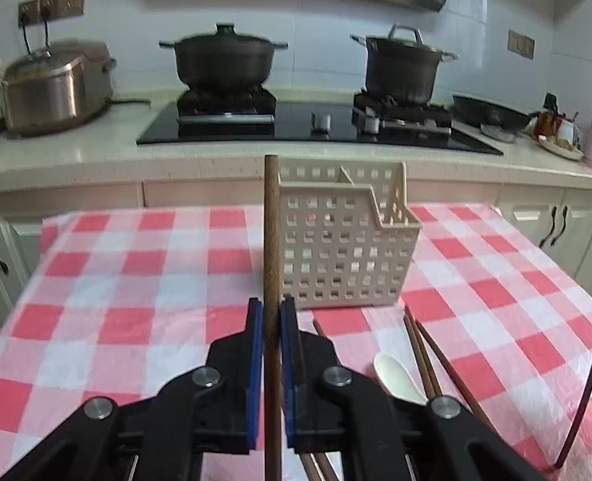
Check whether the camera can see a white perforated basket. (Y/N) Y
Camera-to-rice cooker range, in inches? Round it. 23 in
Next: the surface at (444, 128) or the red-and-white checked cloth located at (138, 304), which is closer to the camera? The red-and-white checked cloth located at (138, 304)
Tell me the distance between the camera and the surface at (95, 97). [inches] Round it. 28 in
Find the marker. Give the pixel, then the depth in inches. I'd need a view that shows the marker, and this one doesn't.
